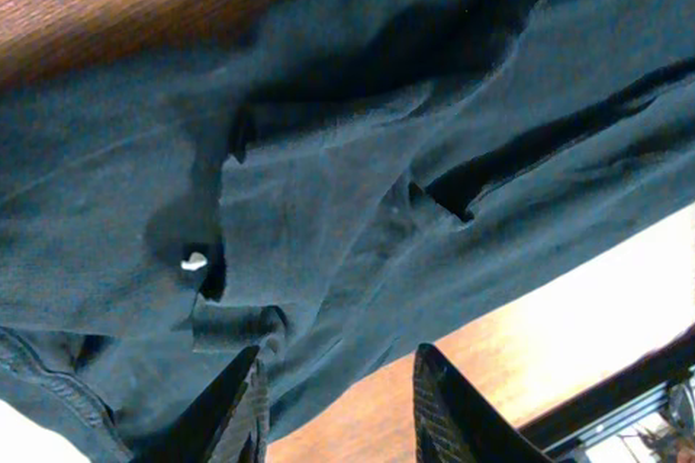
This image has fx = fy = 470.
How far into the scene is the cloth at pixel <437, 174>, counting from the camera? About 0.184 m
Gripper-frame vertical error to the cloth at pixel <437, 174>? 0.001 m up
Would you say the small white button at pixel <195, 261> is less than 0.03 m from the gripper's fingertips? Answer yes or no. No
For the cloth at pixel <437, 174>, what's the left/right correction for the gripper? 0.037 m to the right
